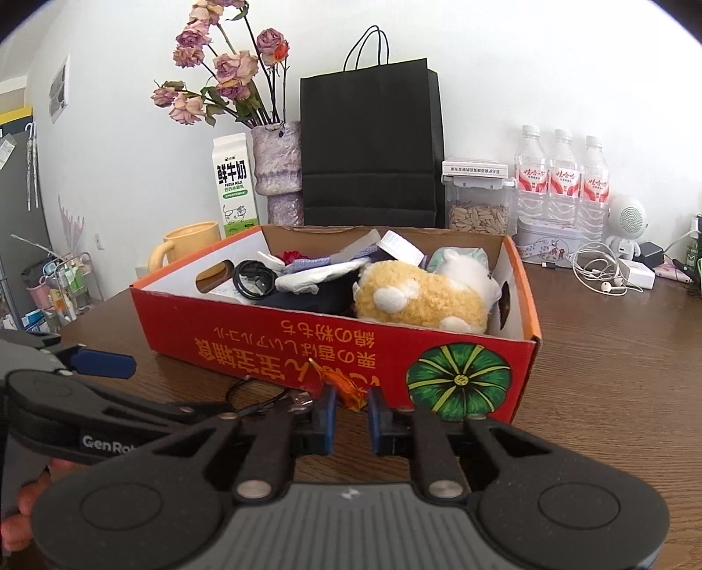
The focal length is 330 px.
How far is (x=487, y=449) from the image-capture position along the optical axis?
0.068m

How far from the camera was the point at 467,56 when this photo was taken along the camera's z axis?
17.15 inches

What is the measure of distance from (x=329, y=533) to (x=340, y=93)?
0.616 metres

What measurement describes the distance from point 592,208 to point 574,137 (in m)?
0.137

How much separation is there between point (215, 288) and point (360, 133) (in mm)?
363

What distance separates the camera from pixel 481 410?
0.171 metres

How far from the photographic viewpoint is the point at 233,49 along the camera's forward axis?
579 mm

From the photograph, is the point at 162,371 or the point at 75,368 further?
the point at 162,371

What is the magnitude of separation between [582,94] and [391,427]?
0.661 m

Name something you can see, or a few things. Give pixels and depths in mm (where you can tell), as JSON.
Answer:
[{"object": "red cardboard box", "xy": [281, 342], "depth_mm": 203}, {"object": "small orange wrapped candy", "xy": [345, 386]}, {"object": "black paper bag", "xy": [373, 148], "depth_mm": 503}, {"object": "yellow plush toy", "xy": [420, 293], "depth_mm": 220}, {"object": "seed jar", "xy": [478, 205], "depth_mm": 474}]

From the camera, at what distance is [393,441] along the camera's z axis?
0.090 metres

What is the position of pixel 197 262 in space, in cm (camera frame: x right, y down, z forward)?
(-17.3, -6.0, 33.3)

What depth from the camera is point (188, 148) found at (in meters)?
0.791

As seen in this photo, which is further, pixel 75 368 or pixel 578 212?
pixel 578 212

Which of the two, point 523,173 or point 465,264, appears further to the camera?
point 523,173

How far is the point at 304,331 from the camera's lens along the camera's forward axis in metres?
0.191

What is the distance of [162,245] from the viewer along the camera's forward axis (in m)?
0.420

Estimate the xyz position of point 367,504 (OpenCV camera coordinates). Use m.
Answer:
(0.003, 0.034, 0.052)
